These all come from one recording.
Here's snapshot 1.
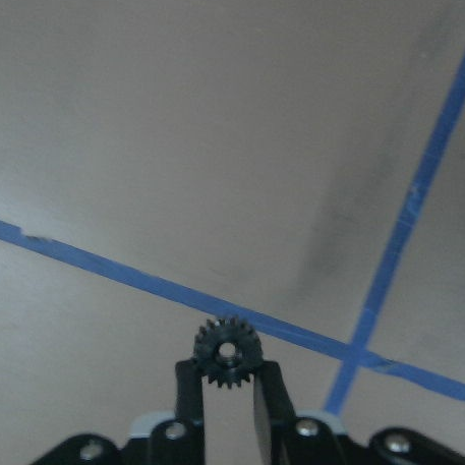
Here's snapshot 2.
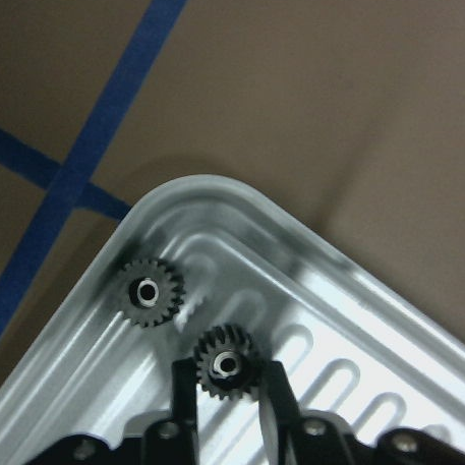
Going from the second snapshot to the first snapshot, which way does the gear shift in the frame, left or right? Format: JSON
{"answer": "right"}
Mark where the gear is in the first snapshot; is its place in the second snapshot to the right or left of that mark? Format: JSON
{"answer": "left"}
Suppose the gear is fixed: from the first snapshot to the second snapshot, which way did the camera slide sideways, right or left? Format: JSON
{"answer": "right"}
